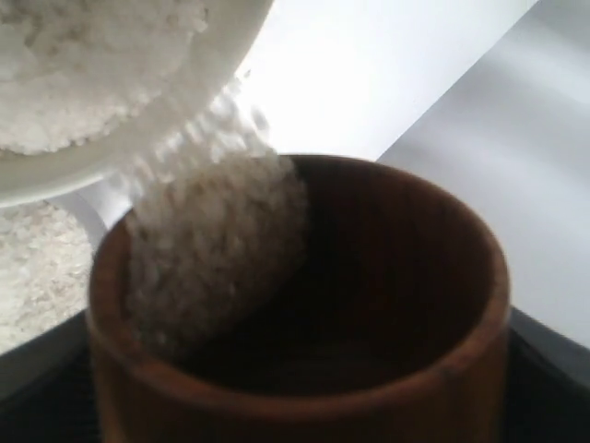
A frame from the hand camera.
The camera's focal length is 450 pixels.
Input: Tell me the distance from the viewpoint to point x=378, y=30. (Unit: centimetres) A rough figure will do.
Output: The depth is 32 centimetres.
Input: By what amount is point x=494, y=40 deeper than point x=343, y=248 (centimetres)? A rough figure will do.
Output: About 42 centimetres.
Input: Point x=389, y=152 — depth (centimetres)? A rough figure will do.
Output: It's roughly 63 centimetres from the lens.
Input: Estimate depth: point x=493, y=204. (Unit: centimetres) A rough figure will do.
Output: I'd estimate 58 centimetres.
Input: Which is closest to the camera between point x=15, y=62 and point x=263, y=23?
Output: Point x=15, y=62 is closer to the camera.
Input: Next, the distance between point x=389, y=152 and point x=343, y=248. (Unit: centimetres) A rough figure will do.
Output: My estimate is 53 centimetres.
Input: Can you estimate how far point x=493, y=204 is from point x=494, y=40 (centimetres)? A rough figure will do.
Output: That's roughly 20 centimetres.
